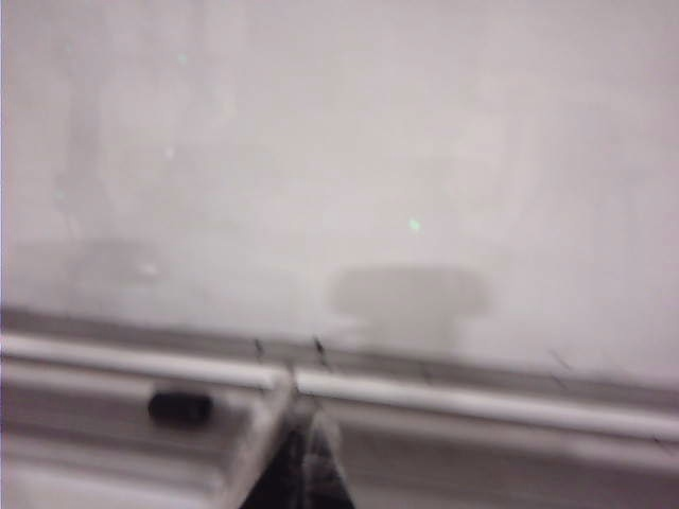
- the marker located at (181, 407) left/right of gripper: left
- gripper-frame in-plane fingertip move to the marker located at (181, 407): left: 9.0 cm and down: 14.5 cm
